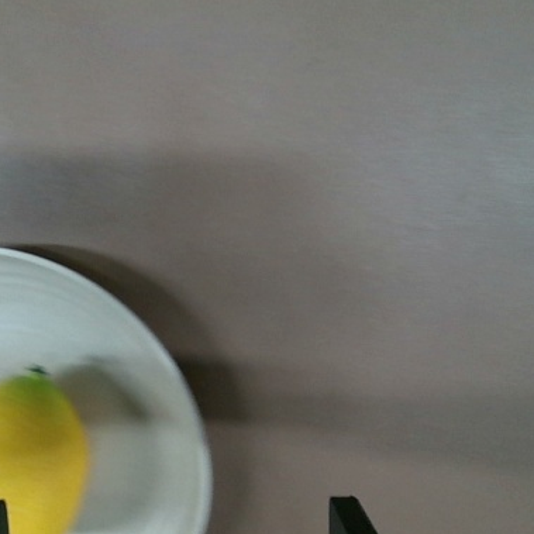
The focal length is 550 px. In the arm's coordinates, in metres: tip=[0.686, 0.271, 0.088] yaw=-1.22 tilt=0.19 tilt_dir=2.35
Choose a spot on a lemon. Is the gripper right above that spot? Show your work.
Lemon: pixel (13, 445)
Spot straight below the gripper: (213, 403)
Gap right in the image ≈ -0.069 m
Gap up in the image ≈ -0.001 m
Image right, in the arm's axes = (cos(yaw), sin(yaw)) = (cos(-1.22), sin(-1.22)) = (0.344, -0.939)
Image up, in the arm's axes = (-sin(yaw), cos(yaw)) = (0.939, 0.344)
Move = gap right × image right + gap up × image up = -0.069 × (0.344, -0.939) + (-0.001) × (0.939, 0.344) = (-0.025, 0.064) m
Target = tip + move = (0.686, 0.271) + (-0.025, 0.064) = (0.661, 0.335) m
Distance to move = √((-0.025)² + 0.064²) = 0.069 m
Lined up (within 0.02 m)? 0.069 ≥ 0.02, so no
